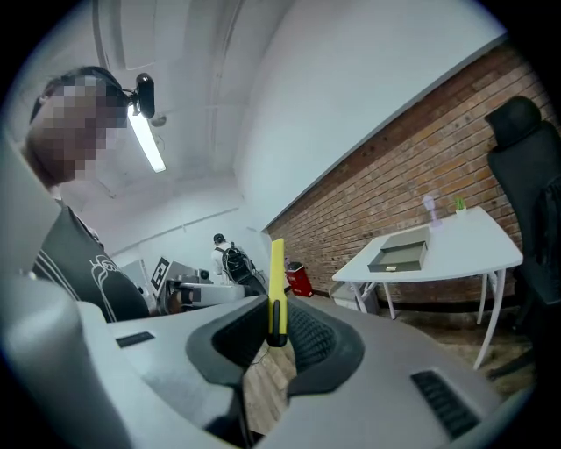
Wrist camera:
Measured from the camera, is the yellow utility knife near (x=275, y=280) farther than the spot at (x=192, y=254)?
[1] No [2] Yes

1

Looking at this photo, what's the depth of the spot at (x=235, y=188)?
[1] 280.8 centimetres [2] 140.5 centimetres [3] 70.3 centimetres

1

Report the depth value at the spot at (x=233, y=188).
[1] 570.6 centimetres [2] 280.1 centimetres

2

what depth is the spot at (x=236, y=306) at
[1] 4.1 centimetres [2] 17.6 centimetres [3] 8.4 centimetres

3

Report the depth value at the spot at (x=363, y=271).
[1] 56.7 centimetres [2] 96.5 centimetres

1

